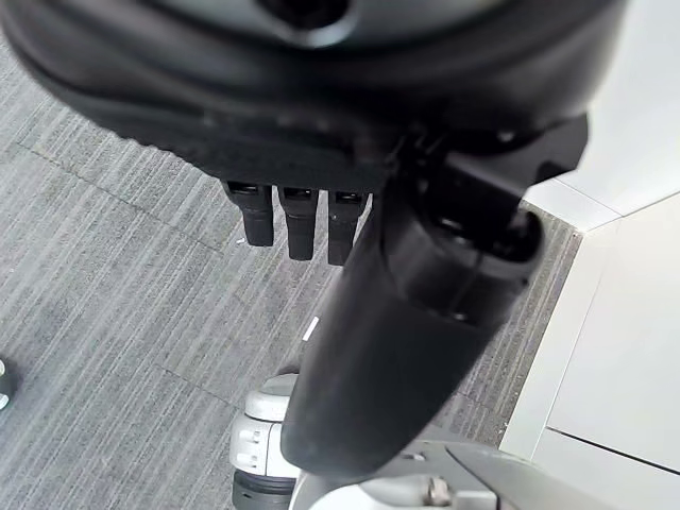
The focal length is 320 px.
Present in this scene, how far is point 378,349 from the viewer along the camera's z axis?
0.06m

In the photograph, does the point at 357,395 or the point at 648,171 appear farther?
the point at 648,171

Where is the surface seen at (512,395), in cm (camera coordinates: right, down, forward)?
(31.8, 25.9, 65.1)

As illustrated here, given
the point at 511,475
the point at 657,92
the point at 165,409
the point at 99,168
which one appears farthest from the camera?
the point at 99,168

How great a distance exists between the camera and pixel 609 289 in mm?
573

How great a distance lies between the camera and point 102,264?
640 millimetres

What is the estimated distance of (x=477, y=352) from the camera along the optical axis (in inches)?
2.43

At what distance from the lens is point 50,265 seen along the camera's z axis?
63.0 cm

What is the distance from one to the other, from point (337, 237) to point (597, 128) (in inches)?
22.60

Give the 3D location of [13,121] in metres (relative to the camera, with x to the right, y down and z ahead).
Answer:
(-0.719, -0.307, 0.664)

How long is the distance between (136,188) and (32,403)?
17.57 inches

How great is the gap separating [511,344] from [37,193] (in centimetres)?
101.4

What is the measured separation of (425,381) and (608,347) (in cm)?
59.4

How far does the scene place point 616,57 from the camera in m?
0.41

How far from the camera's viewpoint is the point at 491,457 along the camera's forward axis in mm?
122

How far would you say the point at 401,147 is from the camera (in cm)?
5.6

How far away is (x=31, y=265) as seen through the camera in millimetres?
627

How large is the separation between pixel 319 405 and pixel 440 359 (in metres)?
0.04

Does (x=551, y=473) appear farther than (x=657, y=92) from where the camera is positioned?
Yes

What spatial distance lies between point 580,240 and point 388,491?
0.82 m

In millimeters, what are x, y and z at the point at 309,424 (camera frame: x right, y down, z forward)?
(-12, 42, 87)

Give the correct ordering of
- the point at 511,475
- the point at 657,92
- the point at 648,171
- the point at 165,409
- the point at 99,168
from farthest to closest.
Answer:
the point at 99,168 → the point at 165,409 → the point at 648,171 → the point at 657,92 → the point at 511,475
